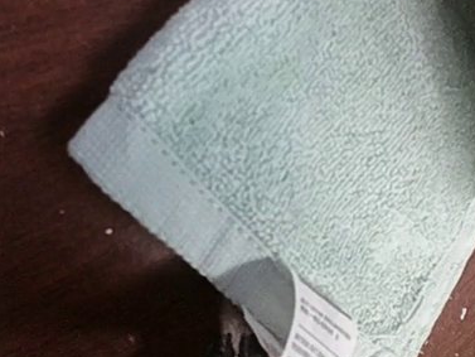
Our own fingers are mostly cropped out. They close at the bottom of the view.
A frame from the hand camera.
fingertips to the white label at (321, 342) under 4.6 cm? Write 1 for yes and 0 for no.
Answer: 1
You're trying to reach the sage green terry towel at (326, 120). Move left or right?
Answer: Right!
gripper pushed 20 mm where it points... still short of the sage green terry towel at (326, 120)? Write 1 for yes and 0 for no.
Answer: 1
